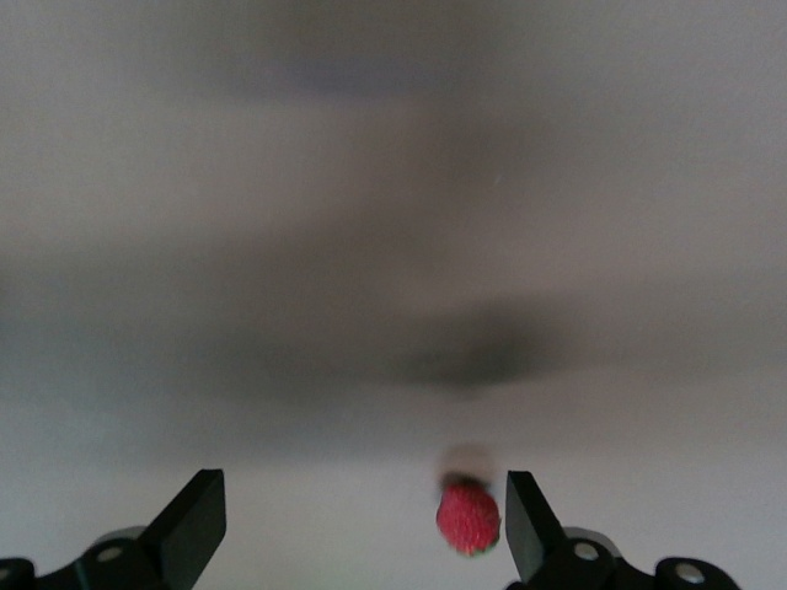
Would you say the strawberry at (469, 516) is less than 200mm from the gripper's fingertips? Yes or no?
yes
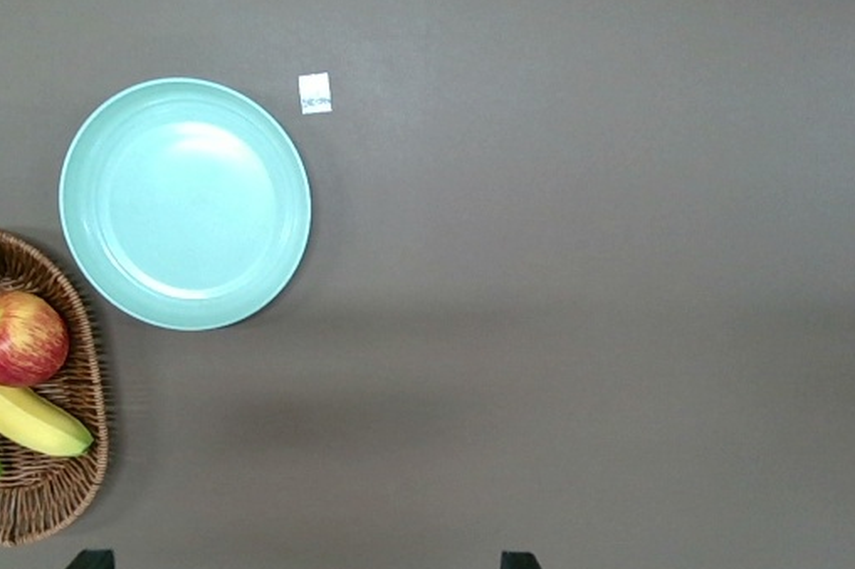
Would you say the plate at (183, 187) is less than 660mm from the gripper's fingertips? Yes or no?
yes
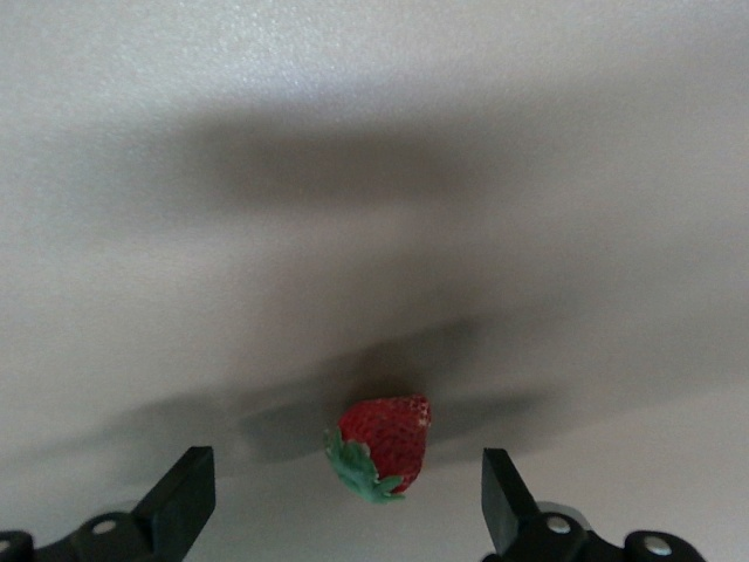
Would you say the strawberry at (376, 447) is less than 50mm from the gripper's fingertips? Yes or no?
yes
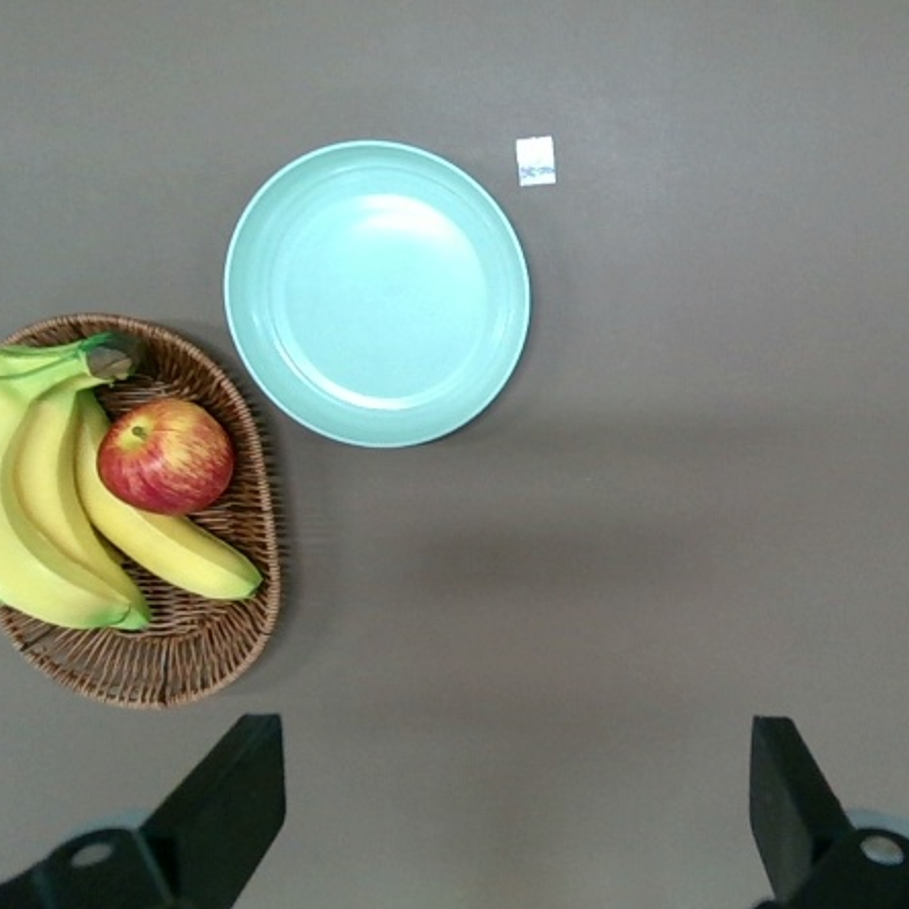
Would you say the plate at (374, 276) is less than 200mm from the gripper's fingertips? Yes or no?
no
